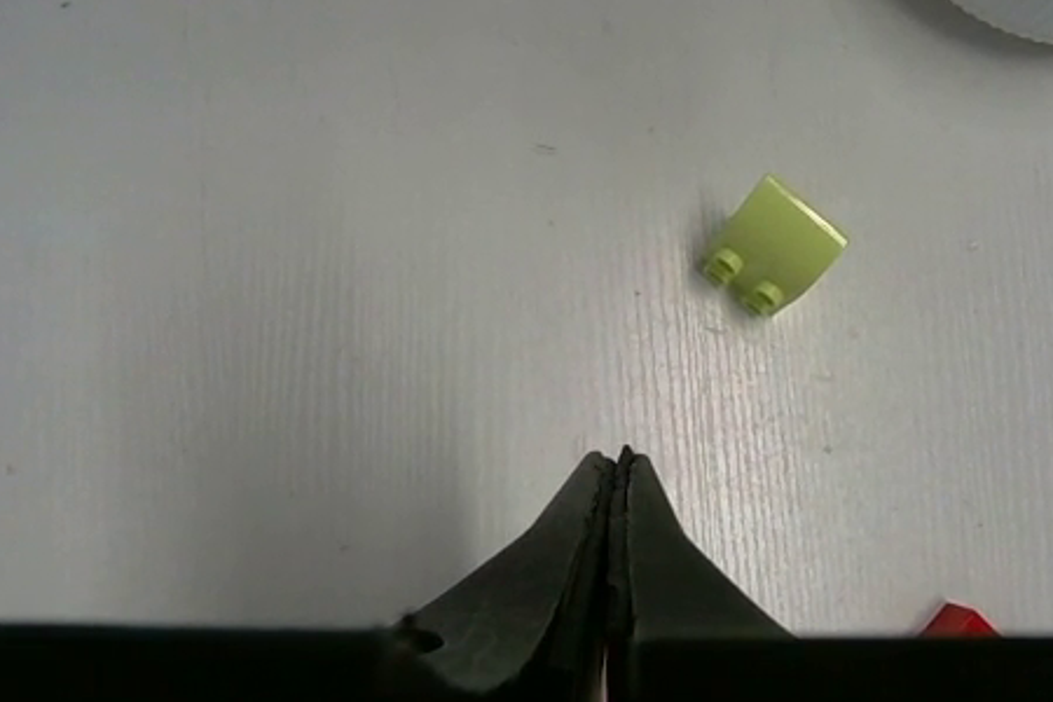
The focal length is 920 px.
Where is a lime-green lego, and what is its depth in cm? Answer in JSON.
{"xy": [778, 244], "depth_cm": 27.2}
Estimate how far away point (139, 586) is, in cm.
27.6
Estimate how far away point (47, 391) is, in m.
0.28
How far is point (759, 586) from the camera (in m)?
0.30
